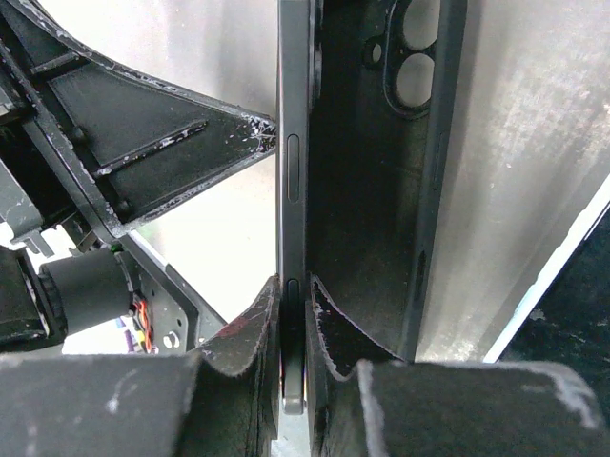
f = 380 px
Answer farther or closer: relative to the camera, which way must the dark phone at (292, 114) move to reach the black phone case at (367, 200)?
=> farther
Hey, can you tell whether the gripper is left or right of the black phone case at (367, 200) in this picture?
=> left
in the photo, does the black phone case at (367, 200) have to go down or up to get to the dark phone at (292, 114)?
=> up
